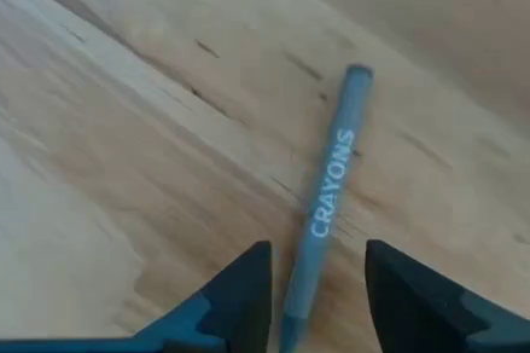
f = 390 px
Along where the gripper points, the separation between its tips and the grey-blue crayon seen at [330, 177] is 0.015m.
